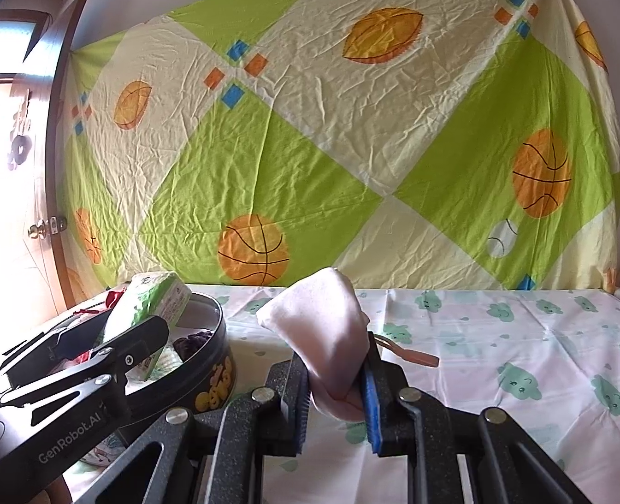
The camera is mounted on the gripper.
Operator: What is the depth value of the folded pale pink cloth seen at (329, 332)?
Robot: 9.7 cm.
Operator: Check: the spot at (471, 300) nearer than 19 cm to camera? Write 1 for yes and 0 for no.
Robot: 0
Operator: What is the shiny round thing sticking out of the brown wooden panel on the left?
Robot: a door knob
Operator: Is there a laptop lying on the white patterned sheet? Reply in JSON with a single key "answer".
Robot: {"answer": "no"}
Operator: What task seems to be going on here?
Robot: A gripper is picking up or moving a soft pale pink piece of fabric over a patterned sheet.
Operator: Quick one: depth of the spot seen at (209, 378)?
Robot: 22.0 cm.
